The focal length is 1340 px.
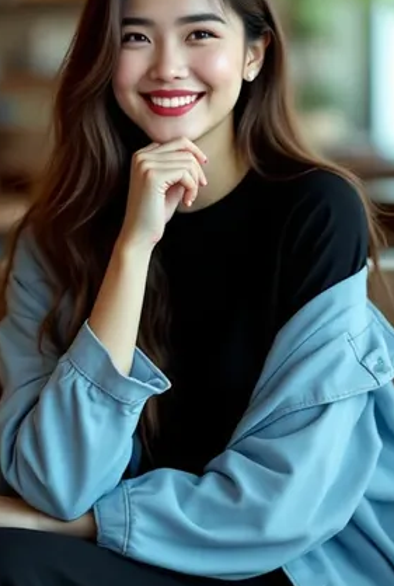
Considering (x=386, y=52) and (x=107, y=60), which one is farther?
(x=386, y=52)

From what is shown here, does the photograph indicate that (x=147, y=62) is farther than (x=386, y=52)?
No

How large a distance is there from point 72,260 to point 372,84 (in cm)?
856

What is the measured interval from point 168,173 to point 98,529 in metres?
0.45

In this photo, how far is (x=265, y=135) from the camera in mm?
1910

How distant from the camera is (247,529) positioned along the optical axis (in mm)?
1581

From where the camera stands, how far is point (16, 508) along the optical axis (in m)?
1.62

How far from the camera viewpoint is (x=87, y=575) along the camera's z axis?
1.51 metres

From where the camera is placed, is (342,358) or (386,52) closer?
(342,358)

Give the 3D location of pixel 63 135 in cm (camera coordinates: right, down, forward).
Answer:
(-19, -22, 189)

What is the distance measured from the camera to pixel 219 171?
187cm

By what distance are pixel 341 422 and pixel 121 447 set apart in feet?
0.89

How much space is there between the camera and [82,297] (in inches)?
71.8

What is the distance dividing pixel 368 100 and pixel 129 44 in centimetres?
862

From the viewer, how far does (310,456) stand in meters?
1.61

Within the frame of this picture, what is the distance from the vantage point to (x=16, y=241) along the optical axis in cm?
191

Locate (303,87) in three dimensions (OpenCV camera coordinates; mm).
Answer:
(779, -1500, 9769)

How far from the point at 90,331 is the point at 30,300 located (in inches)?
9.4

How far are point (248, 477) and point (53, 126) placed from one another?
0.64m

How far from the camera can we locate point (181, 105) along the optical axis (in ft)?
5.76

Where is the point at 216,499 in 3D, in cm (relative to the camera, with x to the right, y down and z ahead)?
(2, 24, 160)
